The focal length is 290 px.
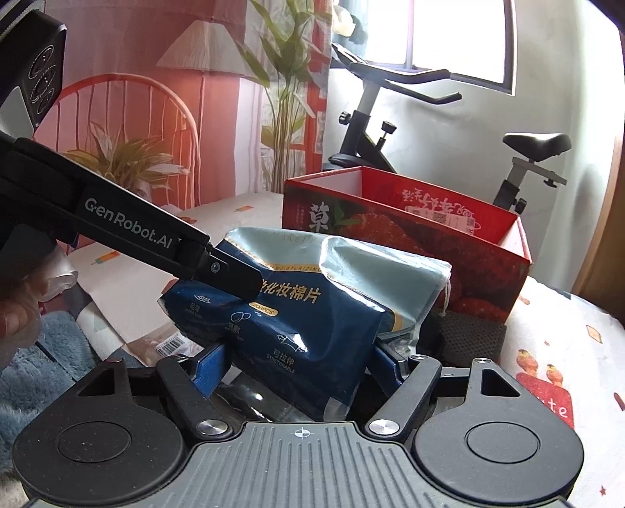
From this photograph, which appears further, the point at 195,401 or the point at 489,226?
the point at 489,226

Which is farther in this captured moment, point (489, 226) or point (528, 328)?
point (489, 226)

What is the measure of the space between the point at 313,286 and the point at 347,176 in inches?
15.24

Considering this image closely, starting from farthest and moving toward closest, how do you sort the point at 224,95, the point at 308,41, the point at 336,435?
the point at 308,41 → the point at 224,95 → the point at 336,435

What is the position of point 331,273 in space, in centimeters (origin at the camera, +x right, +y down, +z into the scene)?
(1.6, 0.0, 14.3)

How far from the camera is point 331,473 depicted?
0.145ft

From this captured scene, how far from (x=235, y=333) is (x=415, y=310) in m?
0.09

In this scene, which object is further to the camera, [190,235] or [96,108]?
[96,108]

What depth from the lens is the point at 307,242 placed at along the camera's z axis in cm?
15.8

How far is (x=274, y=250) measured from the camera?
0.531ft

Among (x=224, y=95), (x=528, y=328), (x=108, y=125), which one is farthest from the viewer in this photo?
(x=224, y=95)

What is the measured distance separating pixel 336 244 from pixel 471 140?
1.16 m

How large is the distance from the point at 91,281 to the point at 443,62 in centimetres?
152.7

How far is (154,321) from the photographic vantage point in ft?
0.98

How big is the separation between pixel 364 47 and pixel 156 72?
126.7 cm

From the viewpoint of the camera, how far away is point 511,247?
30.8 centimetres

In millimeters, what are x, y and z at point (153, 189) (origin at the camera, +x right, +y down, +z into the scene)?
(-290, -167, 516)

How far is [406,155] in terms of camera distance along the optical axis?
1143 millimetres

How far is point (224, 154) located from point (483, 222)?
22.31 inches

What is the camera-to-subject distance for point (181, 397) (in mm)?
69

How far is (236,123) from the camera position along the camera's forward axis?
623 mm

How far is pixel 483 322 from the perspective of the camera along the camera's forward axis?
0.805 ft

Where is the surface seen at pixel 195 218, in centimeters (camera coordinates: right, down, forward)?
(-21.0, -11.2, 56.3)
